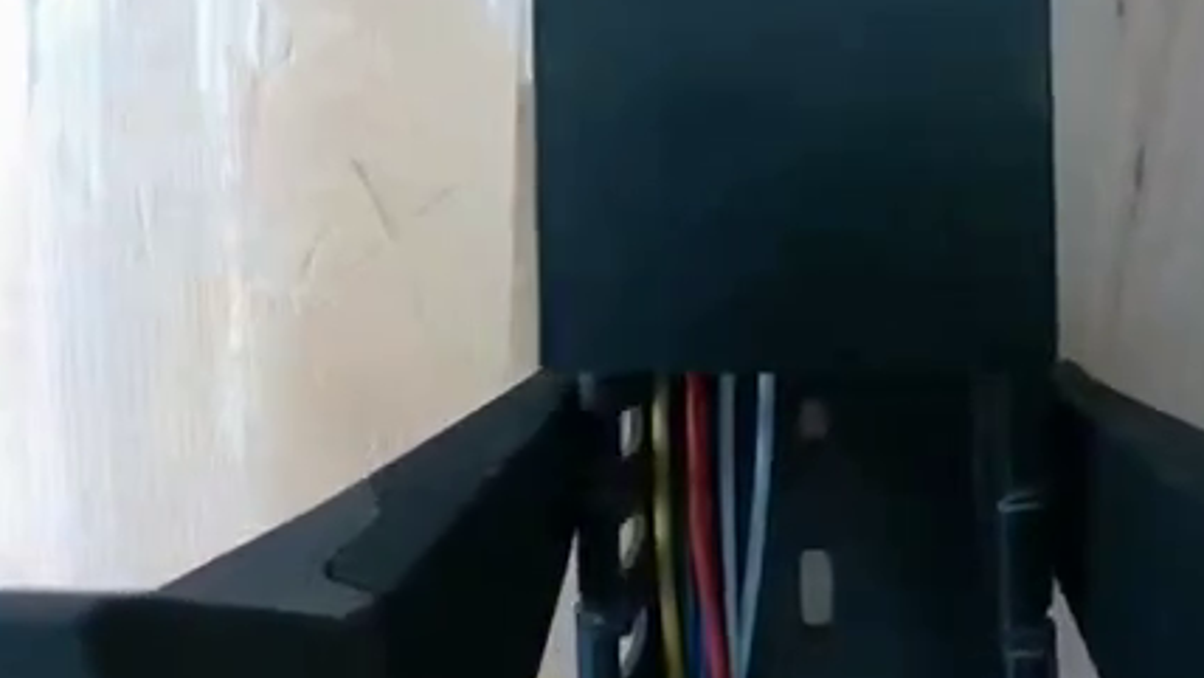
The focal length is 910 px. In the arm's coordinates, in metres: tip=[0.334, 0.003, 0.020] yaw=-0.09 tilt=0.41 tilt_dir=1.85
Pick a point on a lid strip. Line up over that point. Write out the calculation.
Lid strip: at (786, 46)
Spot straight below the gripper: (797, 409)
Error right in the picture: about 0.001 m
Error up in the picture: about 0.038 m
Picture right, in the arm's axes = (cos(yaw), sin(yaw)) = (cos(-0.09), sin(-0.09)) = (0.996, -0.090)
Picture up, in the arm's axes = (-sin(yaw), cos(yaw)) = (0.090, 0.996)
Move = error right * picture right + error up * picture up = 0.001 * (0.996, -0.090) + 0.038 * (0.090, 0.996) = (0.004, 0.038) m
Goal = tip + move = (0.334, 0.003) + (0.004, 0.038) = (0.338, 0.041) m
Length of the move = sqrt(0.004^2 + 0.038^2) = 0.038 m
Lined up before moving (within 0.02 m)? 0.038 >= 0.02, so no
